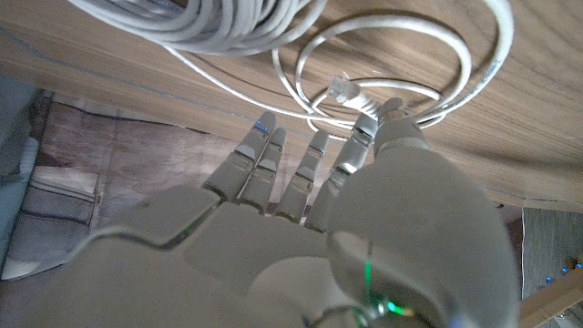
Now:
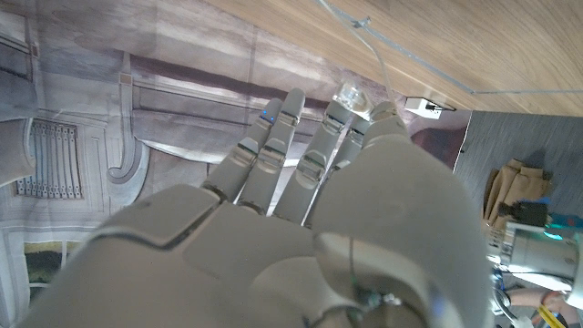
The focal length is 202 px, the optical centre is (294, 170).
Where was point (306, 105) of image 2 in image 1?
hidden
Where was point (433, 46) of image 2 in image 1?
[472, 174]
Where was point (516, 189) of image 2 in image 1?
out of view
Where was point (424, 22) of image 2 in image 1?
[463, 162]
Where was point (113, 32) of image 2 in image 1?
[165, 177]
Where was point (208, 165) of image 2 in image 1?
hidden
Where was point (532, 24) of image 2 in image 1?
out of view
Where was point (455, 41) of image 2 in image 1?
[500, 173]
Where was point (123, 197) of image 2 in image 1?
out of view
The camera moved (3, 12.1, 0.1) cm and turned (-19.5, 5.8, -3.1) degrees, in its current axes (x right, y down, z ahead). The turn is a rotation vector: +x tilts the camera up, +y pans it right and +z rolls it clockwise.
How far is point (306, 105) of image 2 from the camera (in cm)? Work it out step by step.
Same point in image 1: hidden, so can't triangulate
Depth ≈ 68.3 cm
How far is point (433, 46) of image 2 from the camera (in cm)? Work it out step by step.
Same point in image 1: (472, 174)
Lens distortion: small, but non-square pixels can throw off triangulation
Depth ≈ 42.2 cm
